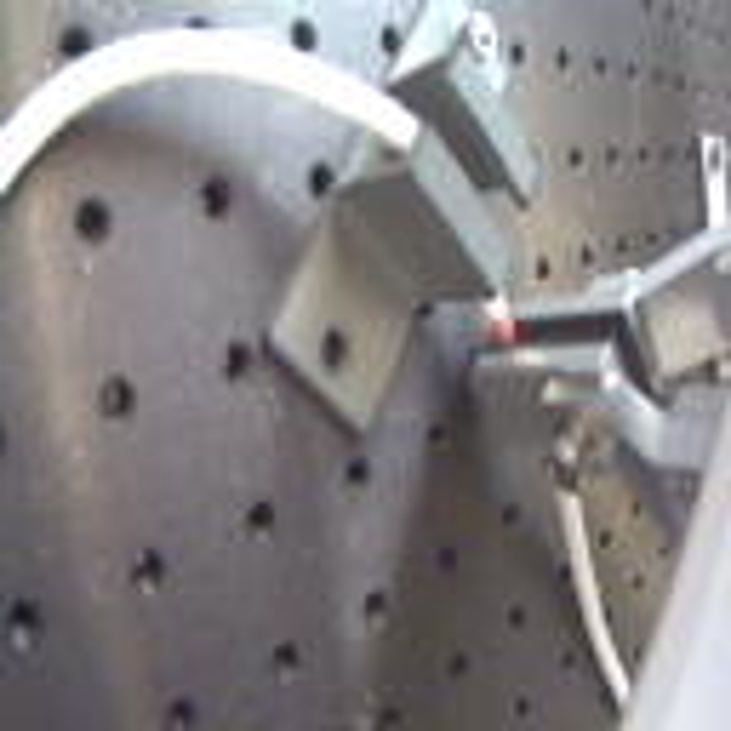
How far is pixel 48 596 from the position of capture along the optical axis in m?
0.092

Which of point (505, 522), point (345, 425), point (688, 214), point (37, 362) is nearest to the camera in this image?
point (37, 362)

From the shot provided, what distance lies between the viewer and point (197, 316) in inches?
4.27

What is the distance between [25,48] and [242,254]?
0.166ft

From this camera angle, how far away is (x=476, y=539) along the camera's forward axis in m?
0.156

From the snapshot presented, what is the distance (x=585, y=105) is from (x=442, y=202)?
10.5 cm

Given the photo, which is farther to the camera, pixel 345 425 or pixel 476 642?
pixel 476 642

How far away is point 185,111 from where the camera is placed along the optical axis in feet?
0.346

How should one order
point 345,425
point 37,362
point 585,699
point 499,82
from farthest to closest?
point 585,699
point 499,82
point 345,425
point 37,362

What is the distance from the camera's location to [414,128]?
0.379 ft

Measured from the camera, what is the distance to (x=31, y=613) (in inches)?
3.84

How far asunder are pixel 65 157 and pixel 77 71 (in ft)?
0.040

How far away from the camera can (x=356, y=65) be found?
0.129 meters

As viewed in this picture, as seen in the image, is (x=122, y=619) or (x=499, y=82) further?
(x=499, y=82)

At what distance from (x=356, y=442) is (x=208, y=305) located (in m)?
0.040

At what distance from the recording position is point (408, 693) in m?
0.142

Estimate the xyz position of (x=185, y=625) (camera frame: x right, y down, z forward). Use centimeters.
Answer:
(-3.6, 3.7, 10.8)

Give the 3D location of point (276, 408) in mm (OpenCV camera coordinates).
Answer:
(-19, 6, 119)

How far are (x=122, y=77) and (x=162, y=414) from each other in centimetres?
4.5

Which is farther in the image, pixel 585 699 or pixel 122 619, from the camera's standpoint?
pixel 585 699

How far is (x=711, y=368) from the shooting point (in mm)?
246

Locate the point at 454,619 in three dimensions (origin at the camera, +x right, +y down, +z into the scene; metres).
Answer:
(0.022, 0.049, 0.151)

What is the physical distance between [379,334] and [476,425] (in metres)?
0.039
